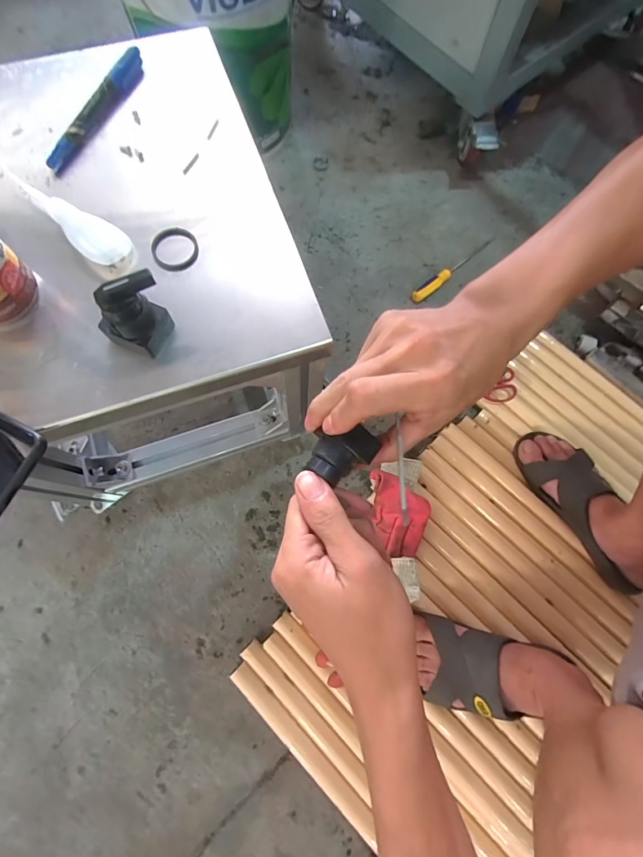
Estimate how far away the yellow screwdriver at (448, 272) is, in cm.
72.5
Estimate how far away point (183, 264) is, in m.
0.280
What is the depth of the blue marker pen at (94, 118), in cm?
30.8
